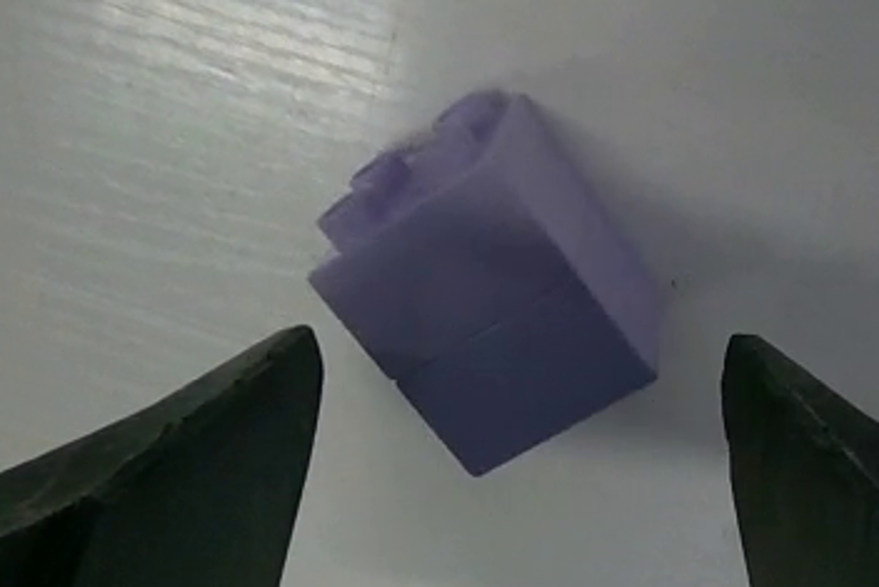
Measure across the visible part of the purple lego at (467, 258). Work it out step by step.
Real span ~ 5.1 cm
Edge pixels: (390, 147), (578, 418)
Apparent span = sqrt((578 - 390)**2 + (418 - 147)**2) = 330 px
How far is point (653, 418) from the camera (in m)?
0.170
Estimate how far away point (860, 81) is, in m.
0.145
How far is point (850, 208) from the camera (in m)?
0.152
